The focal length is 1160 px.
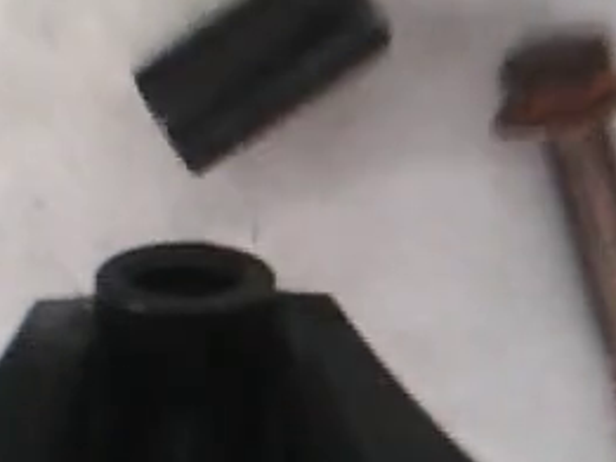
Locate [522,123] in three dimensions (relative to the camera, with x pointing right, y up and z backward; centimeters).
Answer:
(2.5, 1.3, -13.8)

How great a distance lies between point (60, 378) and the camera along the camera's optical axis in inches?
3.82

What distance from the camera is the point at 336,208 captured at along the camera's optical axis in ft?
0.47

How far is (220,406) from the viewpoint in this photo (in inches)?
4.04

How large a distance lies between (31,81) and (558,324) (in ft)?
0.23

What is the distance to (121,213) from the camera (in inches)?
5.63

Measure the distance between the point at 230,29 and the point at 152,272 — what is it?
3.3 cm

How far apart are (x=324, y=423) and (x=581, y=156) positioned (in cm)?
6.0

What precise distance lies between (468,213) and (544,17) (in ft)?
0.08

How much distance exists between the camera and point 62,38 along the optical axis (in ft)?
0.44

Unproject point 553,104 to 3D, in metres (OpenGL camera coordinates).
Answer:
(0.028, 0.015, -0.137)

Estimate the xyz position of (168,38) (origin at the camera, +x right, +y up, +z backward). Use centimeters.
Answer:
(-1.6, 2.3, -13.6)

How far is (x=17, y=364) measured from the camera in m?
0.10

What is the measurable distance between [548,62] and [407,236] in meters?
0.03

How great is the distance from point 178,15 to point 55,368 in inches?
2.05

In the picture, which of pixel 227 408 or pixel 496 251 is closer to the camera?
pixel 227 408

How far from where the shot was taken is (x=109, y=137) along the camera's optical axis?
0.457 ft

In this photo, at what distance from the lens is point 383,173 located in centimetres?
14.2

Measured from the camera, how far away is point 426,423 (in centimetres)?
9.4

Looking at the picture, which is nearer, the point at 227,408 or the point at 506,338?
the point at 227,408

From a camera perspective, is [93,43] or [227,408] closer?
[227,408]
